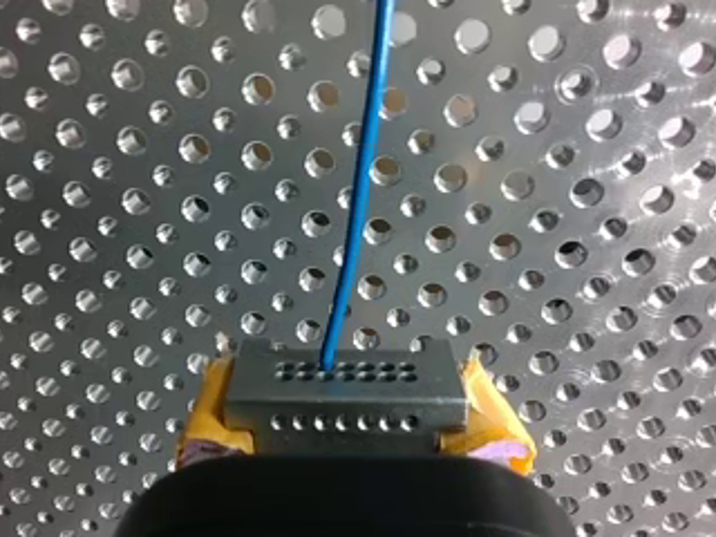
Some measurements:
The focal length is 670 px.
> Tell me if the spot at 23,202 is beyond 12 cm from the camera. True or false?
True.
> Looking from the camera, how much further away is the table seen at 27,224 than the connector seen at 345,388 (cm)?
11.1 cm.
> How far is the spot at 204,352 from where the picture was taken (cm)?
24.3 cm.
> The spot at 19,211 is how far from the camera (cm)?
22.7 cm.
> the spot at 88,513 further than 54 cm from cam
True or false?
False.
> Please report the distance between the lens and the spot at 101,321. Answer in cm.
24.2 cm.
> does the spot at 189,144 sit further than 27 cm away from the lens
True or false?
False.
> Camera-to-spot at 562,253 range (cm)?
21.7 cm.
